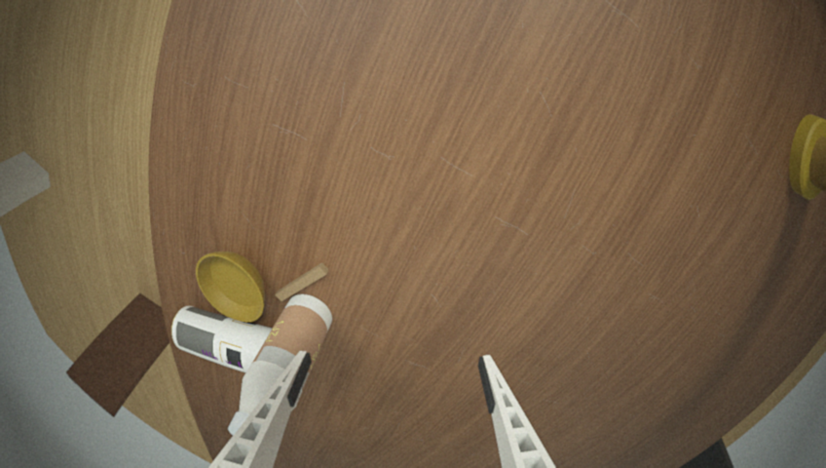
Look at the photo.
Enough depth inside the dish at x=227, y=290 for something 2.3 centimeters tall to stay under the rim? No.
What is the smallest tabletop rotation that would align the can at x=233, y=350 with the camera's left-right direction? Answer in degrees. 4 deg.
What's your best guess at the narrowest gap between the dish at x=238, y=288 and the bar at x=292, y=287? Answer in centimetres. 1.0 centimeters.
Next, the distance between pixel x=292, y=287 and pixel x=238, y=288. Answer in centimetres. 6.7 centimeters.
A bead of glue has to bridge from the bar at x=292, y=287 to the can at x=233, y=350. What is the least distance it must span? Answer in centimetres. 3.6 centimeters.
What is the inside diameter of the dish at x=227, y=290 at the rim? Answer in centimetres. 7.5 centimeters.
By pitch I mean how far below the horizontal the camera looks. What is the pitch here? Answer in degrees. 62 deg.
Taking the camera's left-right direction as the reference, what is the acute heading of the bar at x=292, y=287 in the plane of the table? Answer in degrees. 35 deg.
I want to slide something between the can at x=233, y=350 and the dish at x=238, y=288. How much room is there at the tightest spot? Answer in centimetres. 0.5 centimeters.
